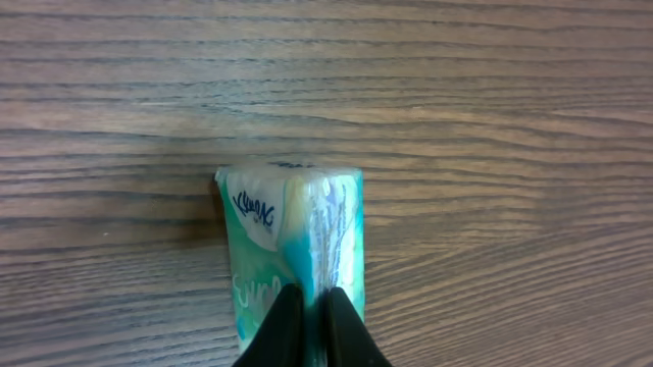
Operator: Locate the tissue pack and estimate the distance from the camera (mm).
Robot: <291, 229>, 92 mm
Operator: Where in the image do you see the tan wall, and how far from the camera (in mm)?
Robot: tan wall not visible
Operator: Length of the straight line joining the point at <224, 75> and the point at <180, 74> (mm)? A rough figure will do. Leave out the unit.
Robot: 17
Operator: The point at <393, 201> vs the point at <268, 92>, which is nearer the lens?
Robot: point at <268, 92>
